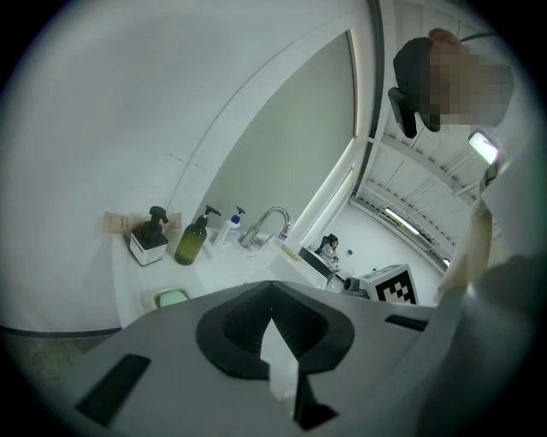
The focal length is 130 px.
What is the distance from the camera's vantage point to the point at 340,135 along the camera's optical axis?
1.19m

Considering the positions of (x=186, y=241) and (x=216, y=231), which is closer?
(x=186, y=241)

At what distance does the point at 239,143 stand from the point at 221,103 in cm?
17.8

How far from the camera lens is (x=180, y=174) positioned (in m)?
0.29

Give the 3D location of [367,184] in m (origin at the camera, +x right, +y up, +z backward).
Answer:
(2.444, 0.869, -2.810)

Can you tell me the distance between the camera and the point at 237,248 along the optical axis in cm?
53.7

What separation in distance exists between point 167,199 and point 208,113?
0.25 meters

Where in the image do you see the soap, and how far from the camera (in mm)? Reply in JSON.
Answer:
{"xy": [172, 297], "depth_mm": 182}

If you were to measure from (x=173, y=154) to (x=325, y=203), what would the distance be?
1.77 meters

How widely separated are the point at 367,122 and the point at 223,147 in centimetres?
191.6

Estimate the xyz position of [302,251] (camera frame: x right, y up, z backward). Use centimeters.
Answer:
(51.2, -55.1, -209.5)

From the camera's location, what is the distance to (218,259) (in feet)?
1.37

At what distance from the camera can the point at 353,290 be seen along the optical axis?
6.17 inches

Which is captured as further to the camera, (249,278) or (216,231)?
(249,278)

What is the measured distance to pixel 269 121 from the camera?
458mm

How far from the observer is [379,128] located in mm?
1227

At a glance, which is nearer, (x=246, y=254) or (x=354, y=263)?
(x=246, y=254)

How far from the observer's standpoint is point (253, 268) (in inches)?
26.15
